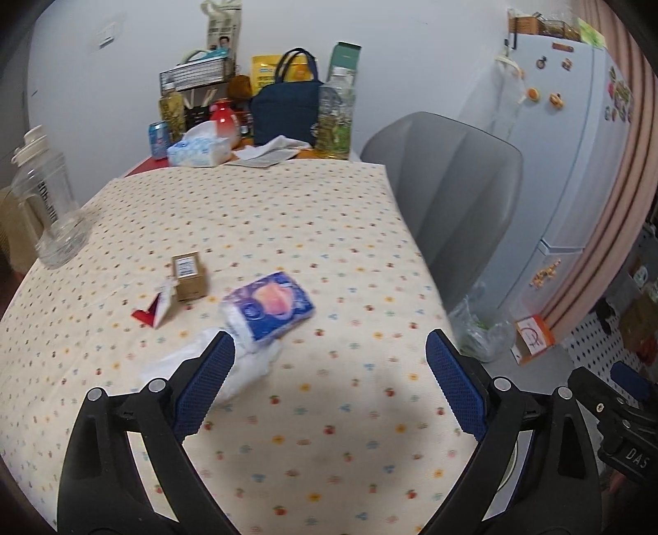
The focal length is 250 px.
The small brown box at (189, 276) sits 0.21 m from the camera.
Seen from the camera, the blue tissue pack at (269, 307) lies at a depth of 0.21 m.
Seen from the camera, the red-and-white wrapper at (158, 307) lies at a depth of 0.20 m.
Going straight from the small brown box at (189, 276) to the tablecloth at (288, 231) covers 0.15 m.
Of the crumpled white tissue at (247, 362) and the tablecloth at (288, 231), the camera is closer to the crumpled white tissue.
The estimated depth of the tabletop at (329, 247) from the camera is 0.31 m.
Looking at the spot at (358, 71) and the spot at (398, 124), what sits nearer the lens is the spot at (398, 124).
